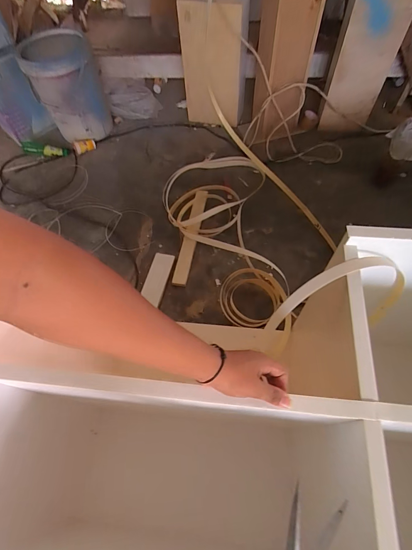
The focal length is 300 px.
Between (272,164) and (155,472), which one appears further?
(272,164)

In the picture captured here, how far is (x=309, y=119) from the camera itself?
5.122ft

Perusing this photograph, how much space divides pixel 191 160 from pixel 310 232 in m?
0.647

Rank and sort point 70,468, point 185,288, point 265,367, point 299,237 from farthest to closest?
point 299,237
point 185,288
point 70,468
point 265,367

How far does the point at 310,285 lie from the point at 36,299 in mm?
409

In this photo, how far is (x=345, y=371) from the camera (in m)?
0.842

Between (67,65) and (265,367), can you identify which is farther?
(67,65)

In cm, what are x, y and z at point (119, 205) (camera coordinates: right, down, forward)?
(-39.0, -30.9, 137.2)

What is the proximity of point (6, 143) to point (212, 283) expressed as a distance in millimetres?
1381

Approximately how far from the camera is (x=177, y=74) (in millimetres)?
1669

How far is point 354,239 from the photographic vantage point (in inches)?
19.63

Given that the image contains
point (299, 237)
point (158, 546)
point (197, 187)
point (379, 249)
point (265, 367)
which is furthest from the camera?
point (197, 187)

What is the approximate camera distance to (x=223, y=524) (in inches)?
28.20

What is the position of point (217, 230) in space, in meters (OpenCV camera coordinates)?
(0.048, -0.176, 1.221)

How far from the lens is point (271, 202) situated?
127.3 centimetres

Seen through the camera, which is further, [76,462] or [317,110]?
[317,110]

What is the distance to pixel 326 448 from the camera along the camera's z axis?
726mm

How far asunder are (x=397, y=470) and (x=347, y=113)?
4.904ft

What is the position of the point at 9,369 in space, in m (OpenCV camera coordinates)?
(-0.288, 0.140, 0.430)

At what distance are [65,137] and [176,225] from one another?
2.923ft

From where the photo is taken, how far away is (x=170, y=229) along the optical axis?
4.022ft

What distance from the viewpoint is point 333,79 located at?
4.511 ft

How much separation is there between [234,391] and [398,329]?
0.805m
